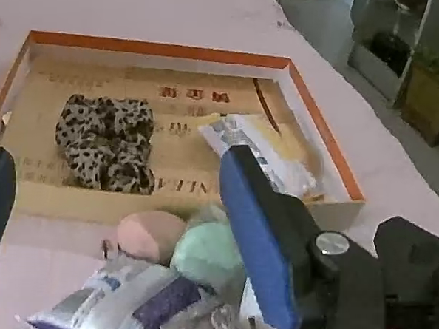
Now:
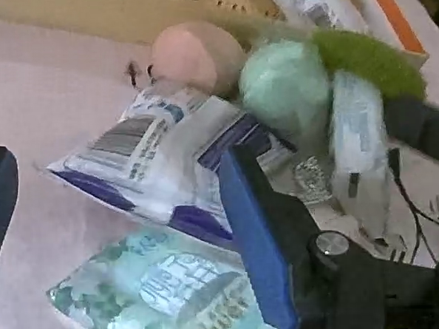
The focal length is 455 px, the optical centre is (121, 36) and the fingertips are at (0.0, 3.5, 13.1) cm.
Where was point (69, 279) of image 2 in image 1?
out of view
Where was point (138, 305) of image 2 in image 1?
out of view
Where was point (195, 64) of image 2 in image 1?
[144, 242]
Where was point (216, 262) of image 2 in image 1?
out of view
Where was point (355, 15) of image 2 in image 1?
[302, 173]
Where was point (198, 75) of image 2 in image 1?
[146, 250]
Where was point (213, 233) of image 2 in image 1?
out of view
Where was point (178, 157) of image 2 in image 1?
[111, 312]
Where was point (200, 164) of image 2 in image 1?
[131, 315]
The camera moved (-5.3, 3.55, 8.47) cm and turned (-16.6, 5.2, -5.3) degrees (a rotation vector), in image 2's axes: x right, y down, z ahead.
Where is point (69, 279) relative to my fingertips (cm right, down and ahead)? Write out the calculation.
Match in image 1: out of view, so can't triangulate
Depth ≈ 13.0 cm
Right of the camera ≈ -1.7 cm
Down from the camera ≈ 7.8 cm
From the fingertips = (right, down, depth) - fingertips = (-1.7, 7.8, 13.0) - (0.0, 3.5, 13.1) = (-1.7, 4.3, -0.1) cm
Between the fingers? no
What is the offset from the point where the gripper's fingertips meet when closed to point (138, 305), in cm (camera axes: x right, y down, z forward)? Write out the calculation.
Match in image 1: out of view, so can't triangulate
Depth ≈ 11.2 cm
Right of the camera ≈ 0.5 cm
Down from the camera ≈ 7.6 cm
From the fingertips = (right, down, depth) - fingertips = (0.5, 7.6, 11.2) - (0.0, 3.5, 13.1) = (0.5, 4.1, -1.9) cm
Between the fingers? no
